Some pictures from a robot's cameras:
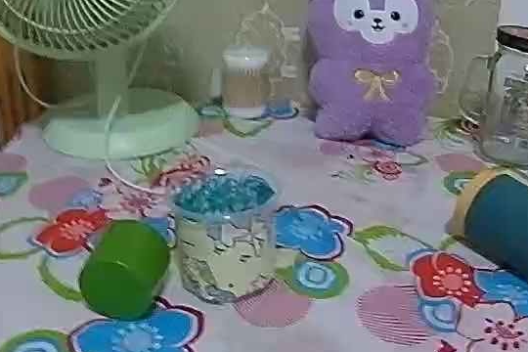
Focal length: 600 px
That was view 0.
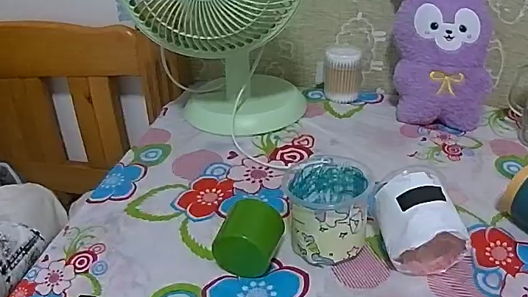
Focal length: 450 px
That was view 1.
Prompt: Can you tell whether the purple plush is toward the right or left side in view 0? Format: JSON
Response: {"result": "right"}

